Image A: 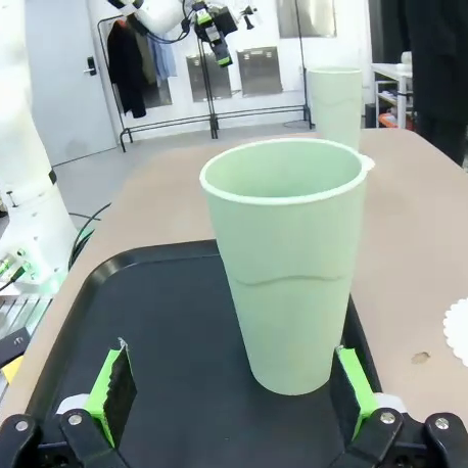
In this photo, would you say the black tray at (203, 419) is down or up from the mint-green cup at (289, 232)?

Down

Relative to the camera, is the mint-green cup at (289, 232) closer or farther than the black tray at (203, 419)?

Closer

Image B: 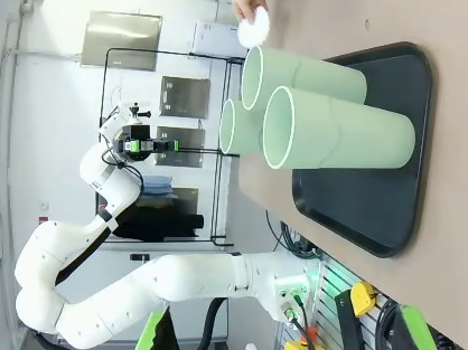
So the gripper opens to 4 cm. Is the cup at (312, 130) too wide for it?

Yes

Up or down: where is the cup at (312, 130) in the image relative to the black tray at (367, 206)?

Up

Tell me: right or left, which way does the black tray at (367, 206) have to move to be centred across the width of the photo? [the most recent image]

Left

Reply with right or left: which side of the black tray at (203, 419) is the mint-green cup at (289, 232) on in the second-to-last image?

Right

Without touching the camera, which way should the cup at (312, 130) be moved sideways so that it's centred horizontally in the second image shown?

Left

